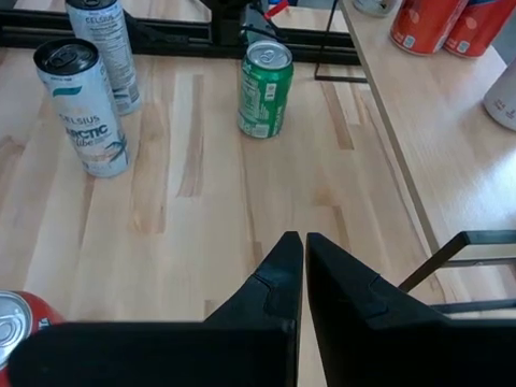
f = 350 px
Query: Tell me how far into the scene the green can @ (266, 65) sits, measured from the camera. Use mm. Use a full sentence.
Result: The depth of the green can @ (266, 65) is 407 millimetres.
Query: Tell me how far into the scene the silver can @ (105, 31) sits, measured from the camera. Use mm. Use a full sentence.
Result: The depth of the silver can @ (105, 31) is 384 millimetres.
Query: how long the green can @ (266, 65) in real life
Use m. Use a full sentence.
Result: The overall length of the green can @ (266, 65) works out to 0.126 metres.
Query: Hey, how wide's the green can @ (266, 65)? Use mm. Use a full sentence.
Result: The width across the green can @ (266, 65) works out to 57 millimetres.
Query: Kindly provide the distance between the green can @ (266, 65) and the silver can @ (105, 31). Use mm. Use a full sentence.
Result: The 3D distance between the green can @ (266, 65) and the silver can @ (105, 31) comes to 181 millimetres.
